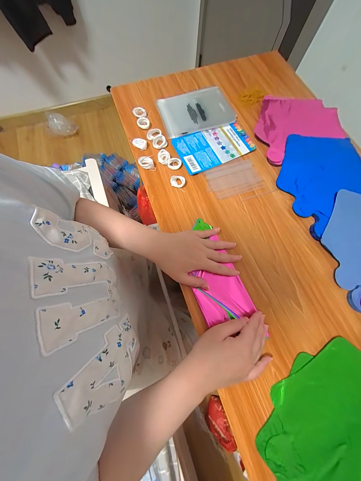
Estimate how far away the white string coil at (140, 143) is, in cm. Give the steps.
Edge pixels: (131, 143), (147, 143)
True size ≈ 3.8 cm
Size in the image = 147 − 131 = 16 px
Focal length ≈ 170 px
Depth = focal length × true size / size in the image = 170 × 3.8 / 16 = 40.4 cm
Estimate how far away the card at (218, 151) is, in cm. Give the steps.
Edge pixels: (178, 157), (245, 132)
True size ≈ 18.0 cm
Size in the image = √((245 − 178)² + (157 − 132)²) = 72 px
Depth = focal length × true size / size in the image = 170 × 18.0 / 72 = 42.5 cm
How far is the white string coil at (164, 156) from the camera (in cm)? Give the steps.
Edge pixels: (164, 148), (164, 165)
True size ≈ 4.0 cm
Size in the image = 165 − 148 = 17 px
Depth = focal length × true size / size in the image = 170 × 4.0 / 17 = 40.0 cm
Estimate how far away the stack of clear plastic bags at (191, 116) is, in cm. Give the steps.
Edge pixels: (162, 121), (229, 104)
True size ≈ 19.1 cm
Size in the image = √((229 − 162)² + (121 − 104)²) = 69 px
Depth = focal length × true size / size in the image = 170 × 19.1 / 69 = 47.1 cm
